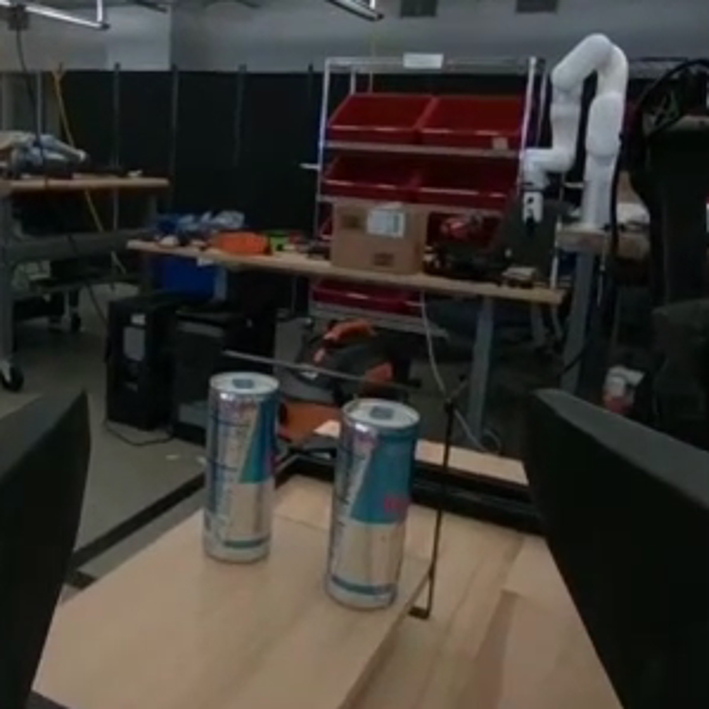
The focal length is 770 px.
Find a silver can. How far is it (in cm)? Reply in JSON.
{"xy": [243, 392], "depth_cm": 55.8}
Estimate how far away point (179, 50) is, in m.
5.553
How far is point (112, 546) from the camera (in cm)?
236.8
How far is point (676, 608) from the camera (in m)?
0.080
